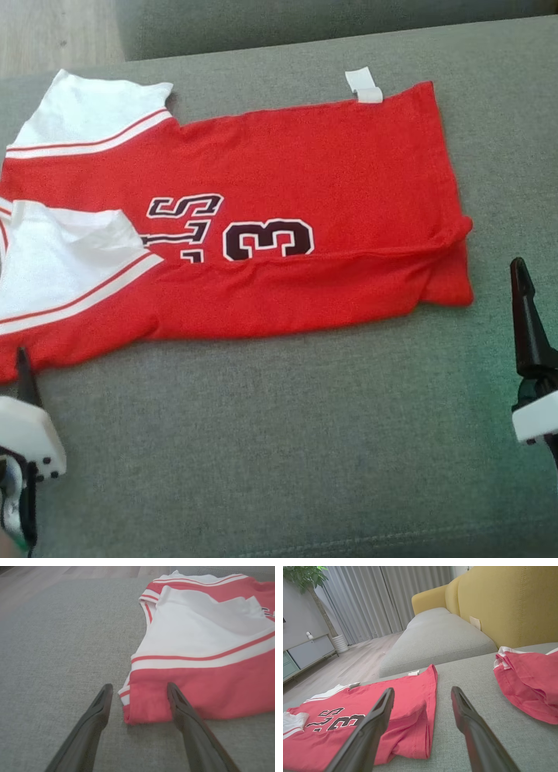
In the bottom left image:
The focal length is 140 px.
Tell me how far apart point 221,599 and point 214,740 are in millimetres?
200

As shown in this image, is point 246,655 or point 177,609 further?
point 177,609

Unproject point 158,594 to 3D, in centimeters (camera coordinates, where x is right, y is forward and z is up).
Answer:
(2.8, 19.2, 10.1)

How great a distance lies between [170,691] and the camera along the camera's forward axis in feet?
0.308

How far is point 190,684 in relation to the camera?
0.106 m

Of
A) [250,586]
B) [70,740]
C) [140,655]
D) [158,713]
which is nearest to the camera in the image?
[70,740]

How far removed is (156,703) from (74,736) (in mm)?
59

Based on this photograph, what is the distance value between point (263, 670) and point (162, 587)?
17.0 cm

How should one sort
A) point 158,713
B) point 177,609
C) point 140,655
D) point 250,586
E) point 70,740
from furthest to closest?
point 250,586 → point 177,609 → point 140,655 → point 158,713 → point 70,740

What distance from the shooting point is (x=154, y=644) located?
13.4 centimetres

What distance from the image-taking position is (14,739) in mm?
102

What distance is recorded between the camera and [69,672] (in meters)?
0.135

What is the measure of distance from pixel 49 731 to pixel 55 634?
0.121 metres

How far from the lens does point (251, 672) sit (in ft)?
0.352

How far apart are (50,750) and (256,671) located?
16.7 centimetres

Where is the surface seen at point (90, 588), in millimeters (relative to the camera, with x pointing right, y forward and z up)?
(-86, 261, 148)

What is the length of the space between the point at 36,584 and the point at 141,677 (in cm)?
161.0

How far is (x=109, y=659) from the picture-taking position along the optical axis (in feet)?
0.463

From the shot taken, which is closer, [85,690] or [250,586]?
[85,690]

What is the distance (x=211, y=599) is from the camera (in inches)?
6.54

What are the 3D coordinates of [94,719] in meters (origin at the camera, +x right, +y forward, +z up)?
(-0.022, 0.072, -0.026)

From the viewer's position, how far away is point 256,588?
21.4 cm

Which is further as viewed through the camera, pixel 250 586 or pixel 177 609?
pixel 250 586
